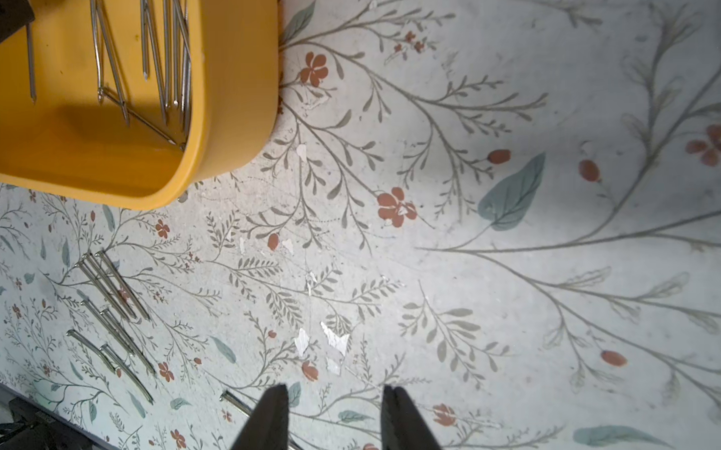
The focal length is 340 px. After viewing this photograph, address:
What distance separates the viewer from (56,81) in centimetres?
24.4

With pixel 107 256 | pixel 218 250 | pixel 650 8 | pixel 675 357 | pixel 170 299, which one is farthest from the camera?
pixel 107 256

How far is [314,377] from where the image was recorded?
0.715ft

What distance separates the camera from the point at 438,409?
0.186 meters

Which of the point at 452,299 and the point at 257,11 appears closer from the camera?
the point at 257,11

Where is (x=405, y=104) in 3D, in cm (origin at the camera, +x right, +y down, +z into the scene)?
(2.0, -5.2, 15.4)

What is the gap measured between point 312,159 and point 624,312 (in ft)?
0.495

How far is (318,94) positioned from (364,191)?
52 millimetres

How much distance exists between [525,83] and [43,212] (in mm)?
426

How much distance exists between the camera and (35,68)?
0.234m

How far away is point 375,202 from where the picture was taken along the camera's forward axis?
0.172 metres

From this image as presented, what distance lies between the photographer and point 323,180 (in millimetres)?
181

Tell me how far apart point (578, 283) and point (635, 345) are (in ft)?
0.098

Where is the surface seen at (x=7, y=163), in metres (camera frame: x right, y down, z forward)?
(-0.245, -0.040, 0.215)

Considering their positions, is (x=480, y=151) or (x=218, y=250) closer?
(x=480, y=151)

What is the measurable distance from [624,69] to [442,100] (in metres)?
0.063

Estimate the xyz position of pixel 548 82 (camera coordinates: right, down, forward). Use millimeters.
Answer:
(71, -51, 132)

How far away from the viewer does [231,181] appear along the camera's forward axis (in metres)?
0.207

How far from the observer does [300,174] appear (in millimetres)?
186

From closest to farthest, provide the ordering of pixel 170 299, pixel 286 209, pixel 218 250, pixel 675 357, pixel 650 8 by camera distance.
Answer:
pixel 650 8 < pixel 675 357 < pixel 286 209 < pixel 218 250 < pixel 170 299

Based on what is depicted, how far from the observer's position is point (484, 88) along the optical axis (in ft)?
0.460

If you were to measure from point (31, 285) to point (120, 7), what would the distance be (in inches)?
13.19

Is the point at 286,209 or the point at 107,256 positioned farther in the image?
the point at 107,256
